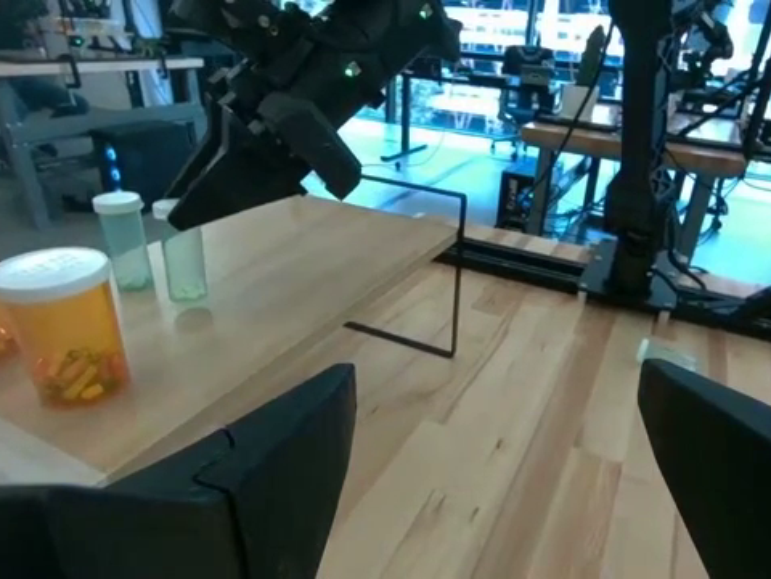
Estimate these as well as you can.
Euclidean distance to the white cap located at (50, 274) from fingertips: 218 mm
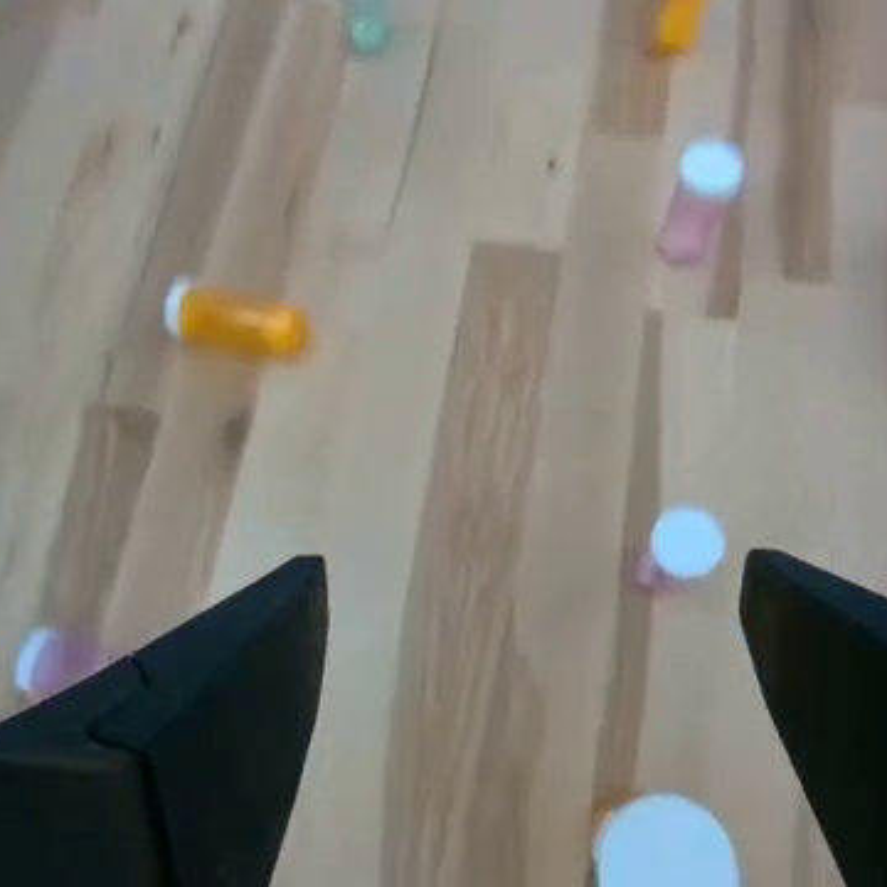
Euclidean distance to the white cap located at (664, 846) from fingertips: 199 mm
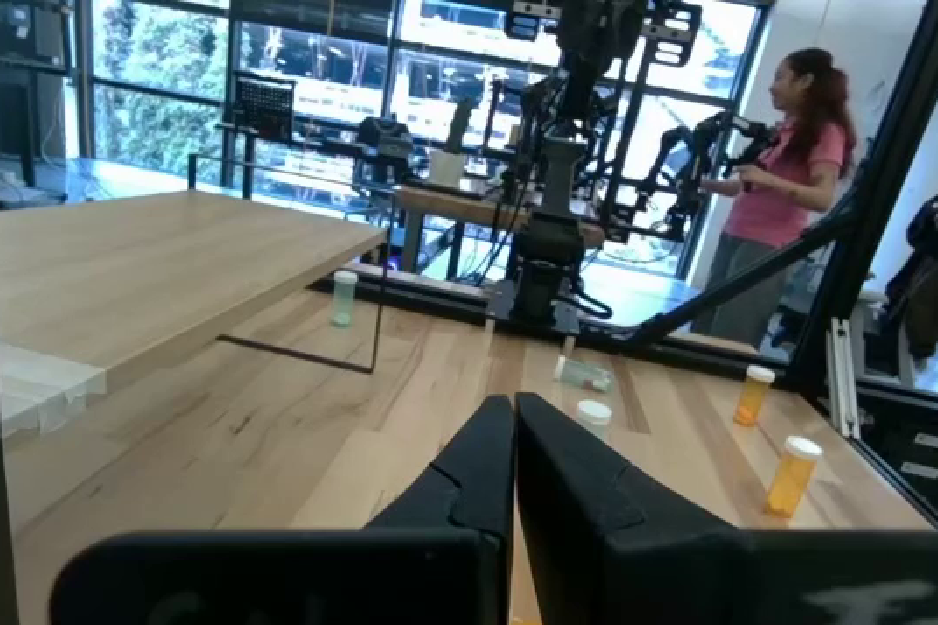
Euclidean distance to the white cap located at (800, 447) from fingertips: 429 mm
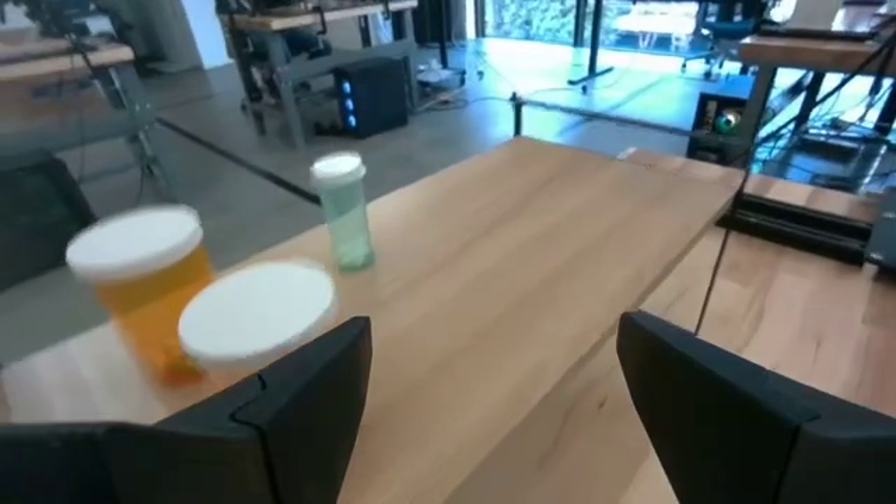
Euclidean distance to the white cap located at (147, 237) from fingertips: 147 mm
